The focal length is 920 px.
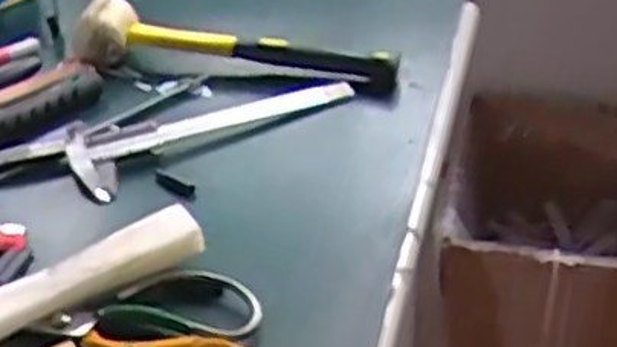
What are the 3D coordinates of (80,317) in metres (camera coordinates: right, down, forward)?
(-0.138, 0.087, 0.546)

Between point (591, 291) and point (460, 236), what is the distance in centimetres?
15.7

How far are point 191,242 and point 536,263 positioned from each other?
618 mm

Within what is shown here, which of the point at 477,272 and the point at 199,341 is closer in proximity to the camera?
the point at 199,341

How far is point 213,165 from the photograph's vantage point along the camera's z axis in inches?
27.75

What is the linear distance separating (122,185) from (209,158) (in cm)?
7.7

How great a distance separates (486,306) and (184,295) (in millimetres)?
654

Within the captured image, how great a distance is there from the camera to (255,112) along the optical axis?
0.741 meters

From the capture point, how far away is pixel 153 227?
1.903 feet

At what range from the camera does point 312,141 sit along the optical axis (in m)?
0.742

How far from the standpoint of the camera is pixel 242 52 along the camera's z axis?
0.799 meters

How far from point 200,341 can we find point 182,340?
0.011m

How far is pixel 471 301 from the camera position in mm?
1152

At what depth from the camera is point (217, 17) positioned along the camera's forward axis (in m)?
1.054

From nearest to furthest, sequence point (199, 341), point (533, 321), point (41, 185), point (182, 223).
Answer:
point (199, 341), point (182, 223), point (41, 185), point (533, 321)

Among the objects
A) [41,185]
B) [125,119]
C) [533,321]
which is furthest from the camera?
[533,321]

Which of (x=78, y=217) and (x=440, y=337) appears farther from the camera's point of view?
(x=440, y=337)

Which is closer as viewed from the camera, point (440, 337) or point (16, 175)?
point (16, 175)

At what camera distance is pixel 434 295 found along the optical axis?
1.157m

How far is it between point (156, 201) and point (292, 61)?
196 mm

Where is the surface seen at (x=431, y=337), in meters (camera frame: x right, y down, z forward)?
(0.154, 0.206, 1.177)

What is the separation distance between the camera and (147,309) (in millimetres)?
547

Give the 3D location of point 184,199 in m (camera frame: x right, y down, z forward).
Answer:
(-0.091, 0.019, 0.668)
